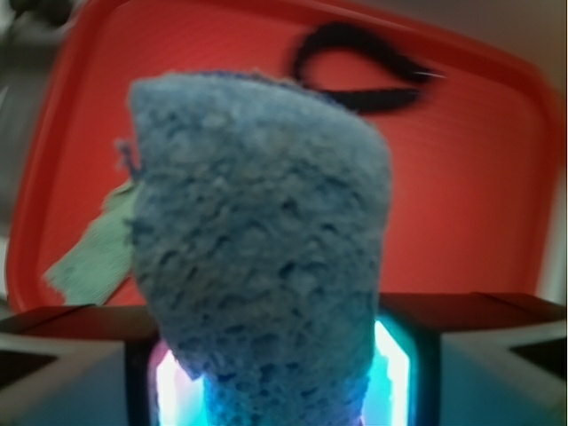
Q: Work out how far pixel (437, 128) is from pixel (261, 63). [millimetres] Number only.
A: 153
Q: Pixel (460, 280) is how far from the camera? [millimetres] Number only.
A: 228
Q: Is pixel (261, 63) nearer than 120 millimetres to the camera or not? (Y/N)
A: N
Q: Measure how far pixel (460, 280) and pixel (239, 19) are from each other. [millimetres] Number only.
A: 279
